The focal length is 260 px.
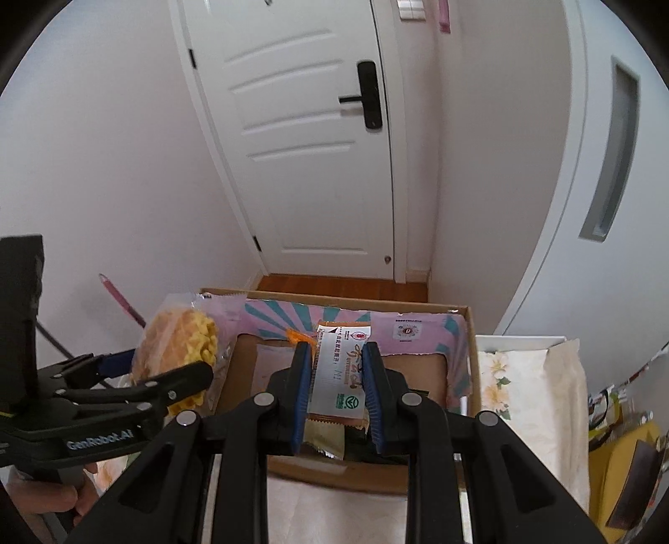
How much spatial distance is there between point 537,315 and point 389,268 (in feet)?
3.578

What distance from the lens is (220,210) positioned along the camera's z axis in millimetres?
1130

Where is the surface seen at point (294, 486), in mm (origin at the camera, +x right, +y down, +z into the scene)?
(-44, 218, 213)

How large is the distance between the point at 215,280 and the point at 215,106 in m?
0.826

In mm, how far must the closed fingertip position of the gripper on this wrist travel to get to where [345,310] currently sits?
123

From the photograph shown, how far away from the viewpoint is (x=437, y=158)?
84.1cm

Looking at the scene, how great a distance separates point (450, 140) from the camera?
1.967ft

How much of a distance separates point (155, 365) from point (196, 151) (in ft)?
3.598

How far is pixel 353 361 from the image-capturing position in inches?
4.56

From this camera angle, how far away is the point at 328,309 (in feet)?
0.845

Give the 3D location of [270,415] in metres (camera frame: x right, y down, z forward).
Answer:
(-0.020, 0.040, 0.070)

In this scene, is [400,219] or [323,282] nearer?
[400,219]

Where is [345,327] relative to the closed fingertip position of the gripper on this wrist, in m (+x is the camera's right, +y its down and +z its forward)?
(0.004, -0.015, 0.002)

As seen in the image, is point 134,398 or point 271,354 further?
point 271,354

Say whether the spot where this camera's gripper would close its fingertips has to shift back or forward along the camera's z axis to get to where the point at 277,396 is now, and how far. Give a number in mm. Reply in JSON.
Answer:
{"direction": "back", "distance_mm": 51}

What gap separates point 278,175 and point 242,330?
90.7 centimetres

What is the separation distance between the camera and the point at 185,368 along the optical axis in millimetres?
126

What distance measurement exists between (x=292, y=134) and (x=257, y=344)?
89.4 cm

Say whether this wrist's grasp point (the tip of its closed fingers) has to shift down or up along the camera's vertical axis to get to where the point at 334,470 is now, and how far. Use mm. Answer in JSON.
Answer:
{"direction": "down", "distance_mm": 114}

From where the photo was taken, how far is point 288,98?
0.770 metres

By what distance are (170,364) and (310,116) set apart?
97.1 centimetres

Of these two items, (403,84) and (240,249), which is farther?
(240,249)

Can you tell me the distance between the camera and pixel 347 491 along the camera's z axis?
13.8 centimetres

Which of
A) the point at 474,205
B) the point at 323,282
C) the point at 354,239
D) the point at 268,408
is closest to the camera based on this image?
the point at 268,408

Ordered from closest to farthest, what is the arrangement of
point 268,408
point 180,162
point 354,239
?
1. point 268,408
2. point 180,162
3. point 354,239

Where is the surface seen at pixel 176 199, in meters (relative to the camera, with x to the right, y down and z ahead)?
(-0.641, -0.348, 0.851)

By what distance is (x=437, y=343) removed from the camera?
266 millimetres
